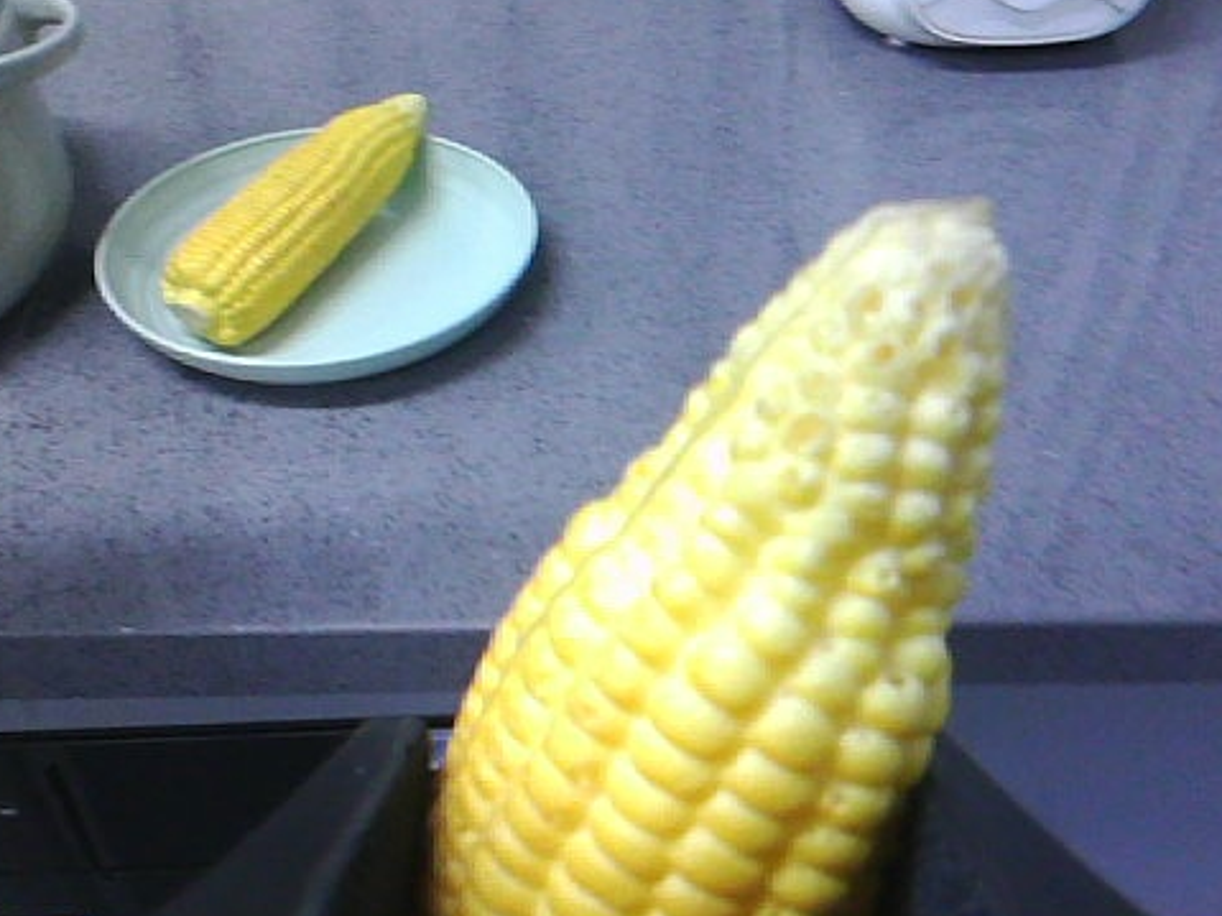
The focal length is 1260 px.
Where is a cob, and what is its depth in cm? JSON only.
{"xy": [710, 700], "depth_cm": 9.4}
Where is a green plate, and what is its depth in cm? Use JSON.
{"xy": [442, 253], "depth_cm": 61.4}
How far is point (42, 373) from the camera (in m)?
0.55
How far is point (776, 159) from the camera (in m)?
0.69
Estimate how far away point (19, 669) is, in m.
0.47
